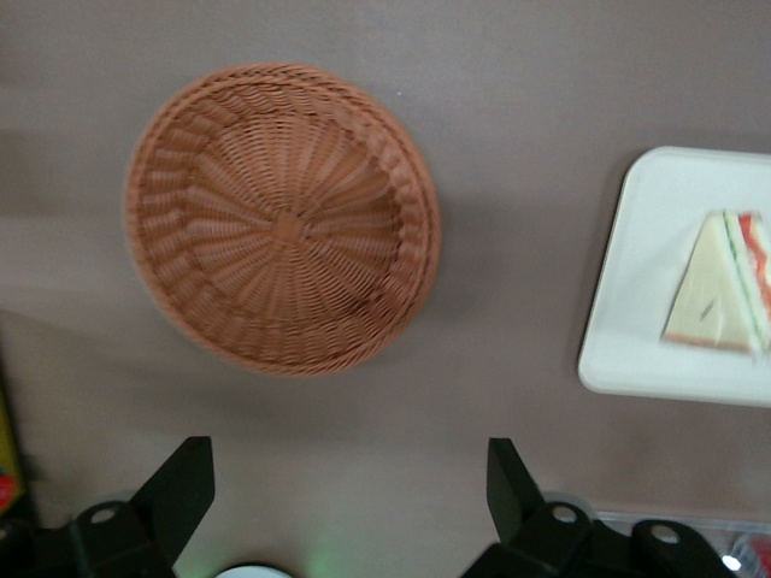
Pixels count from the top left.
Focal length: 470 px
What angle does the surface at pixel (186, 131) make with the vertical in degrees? about 29°
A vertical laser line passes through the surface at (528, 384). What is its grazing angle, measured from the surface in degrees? about 90°
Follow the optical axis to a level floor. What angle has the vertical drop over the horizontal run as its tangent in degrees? about 70°
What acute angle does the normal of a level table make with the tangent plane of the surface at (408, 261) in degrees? about 34°
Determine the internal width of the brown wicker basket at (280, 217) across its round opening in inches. about 10.8 inches
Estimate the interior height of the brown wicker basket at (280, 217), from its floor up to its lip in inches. about 1.9 inches
